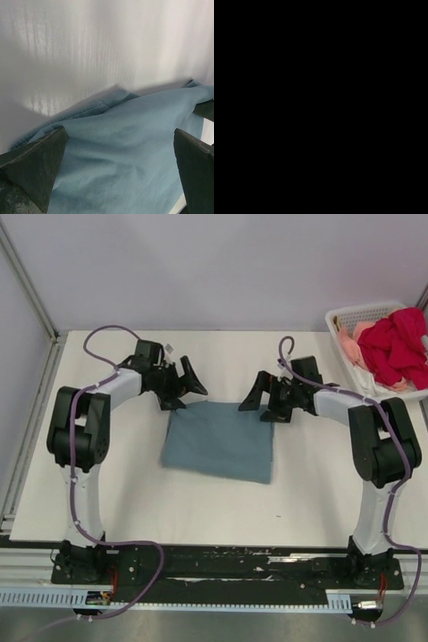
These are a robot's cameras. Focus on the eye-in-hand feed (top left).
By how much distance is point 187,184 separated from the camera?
4.47 inches

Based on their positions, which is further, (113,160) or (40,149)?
(113,160)

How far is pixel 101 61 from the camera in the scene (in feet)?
0.505

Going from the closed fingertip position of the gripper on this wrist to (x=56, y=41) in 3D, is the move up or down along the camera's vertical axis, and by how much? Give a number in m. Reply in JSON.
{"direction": "up", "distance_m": 0.060}

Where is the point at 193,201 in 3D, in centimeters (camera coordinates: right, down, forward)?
(4.9, 5.3, 10.4)

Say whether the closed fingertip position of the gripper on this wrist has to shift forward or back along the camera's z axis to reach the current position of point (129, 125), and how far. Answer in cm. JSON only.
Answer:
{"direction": "forward", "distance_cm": 3.9}

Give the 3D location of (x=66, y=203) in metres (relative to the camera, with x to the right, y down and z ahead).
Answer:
(-0.036, 0.086, 0.172)

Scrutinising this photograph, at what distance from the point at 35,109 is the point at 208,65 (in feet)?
0.856

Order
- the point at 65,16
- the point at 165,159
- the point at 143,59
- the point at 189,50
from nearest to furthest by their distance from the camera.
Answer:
1. the point at 65,16
2. the point at 143,59
3. the point at 189,50
4. the point at 165,159

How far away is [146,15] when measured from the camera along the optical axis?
16.6 centimetres

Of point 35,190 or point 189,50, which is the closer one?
point 35,190

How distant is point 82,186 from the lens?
17.6 centimetres

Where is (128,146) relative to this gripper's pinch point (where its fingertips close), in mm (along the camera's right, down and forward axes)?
(14, 22, 50)

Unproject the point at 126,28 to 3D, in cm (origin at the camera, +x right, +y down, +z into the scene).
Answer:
(1.6, -6.5, 15.7)

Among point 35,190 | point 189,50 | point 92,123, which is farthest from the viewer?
point 189,50

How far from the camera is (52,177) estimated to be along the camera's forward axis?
0.415 ft

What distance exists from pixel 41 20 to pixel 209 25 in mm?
221

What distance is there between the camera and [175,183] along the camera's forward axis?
12.66 inches

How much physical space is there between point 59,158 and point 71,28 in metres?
0.090

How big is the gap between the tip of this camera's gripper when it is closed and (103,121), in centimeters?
2.1

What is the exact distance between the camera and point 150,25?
6.83 inches

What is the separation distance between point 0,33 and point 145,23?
0.379ft

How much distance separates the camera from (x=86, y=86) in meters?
0.154

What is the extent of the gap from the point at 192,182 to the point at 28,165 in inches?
3.46

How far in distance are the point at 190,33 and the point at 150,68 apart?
0.243ft

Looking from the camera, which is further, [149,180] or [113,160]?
[149,180]

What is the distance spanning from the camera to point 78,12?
0.416ft
